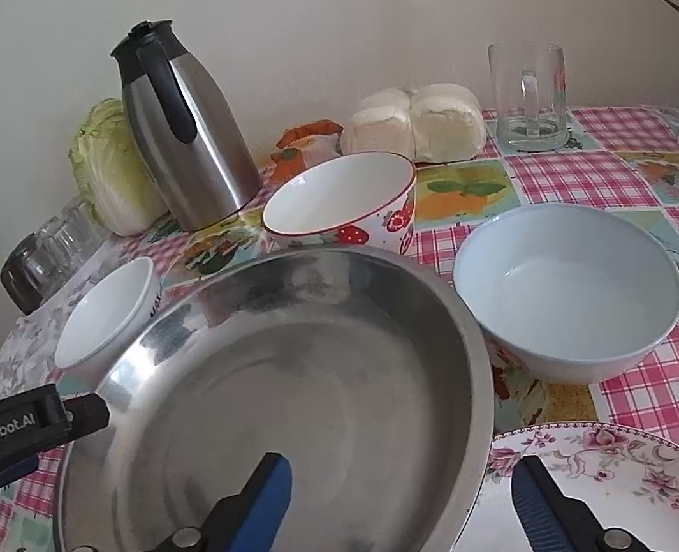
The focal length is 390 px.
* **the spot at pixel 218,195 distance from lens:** 45 cm
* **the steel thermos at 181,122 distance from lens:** 35 cm
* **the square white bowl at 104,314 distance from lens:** 32 cm
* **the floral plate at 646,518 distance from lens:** 10 cm
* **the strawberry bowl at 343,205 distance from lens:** 31 cm
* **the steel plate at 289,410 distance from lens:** 18 cm
